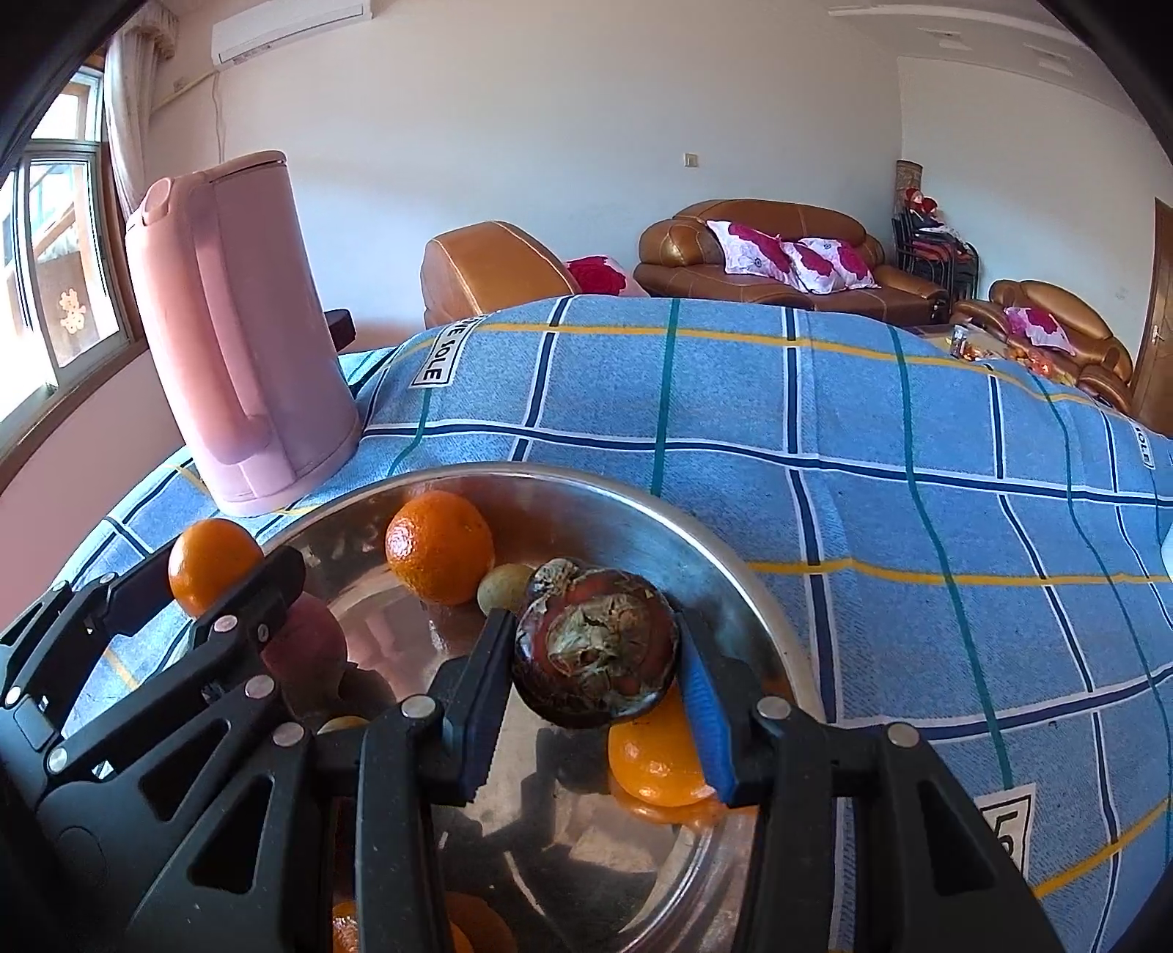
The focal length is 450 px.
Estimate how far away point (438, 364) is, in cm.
28.3
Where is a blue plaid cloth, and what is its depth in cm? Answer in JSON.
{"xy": [954, 531], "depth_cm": 18.5}
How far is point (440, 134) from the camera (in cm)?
151.6
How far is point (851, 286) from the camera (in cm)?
208.3
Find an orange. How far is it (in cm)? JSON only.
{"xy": [438, 541], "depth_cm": 15.9}
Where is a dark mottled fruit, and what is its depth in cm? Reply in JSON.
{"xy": [596, 643], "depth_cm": 9.6}
